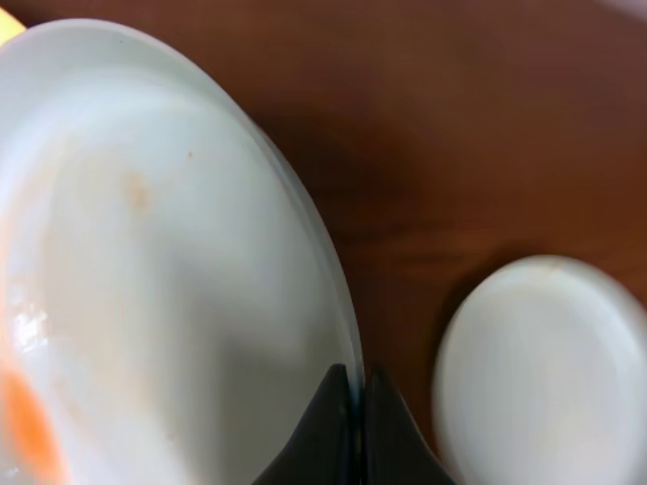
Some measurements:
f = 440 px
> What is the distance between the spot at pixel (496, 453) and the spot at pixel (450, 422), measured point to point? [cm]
3.9 cm
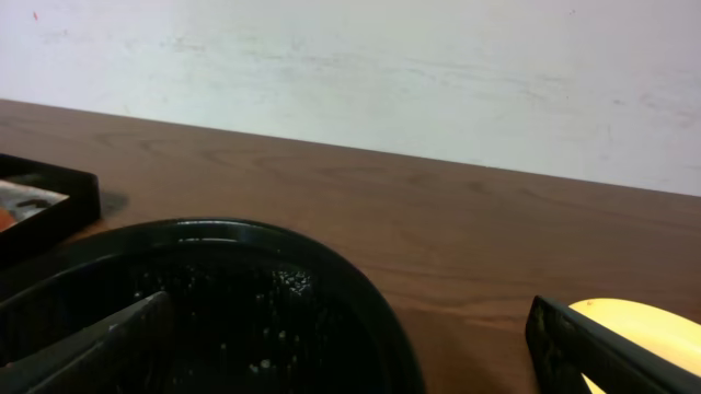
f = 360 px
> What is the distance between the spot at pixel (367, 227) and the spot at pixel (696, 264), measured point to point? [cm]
38.0 cm
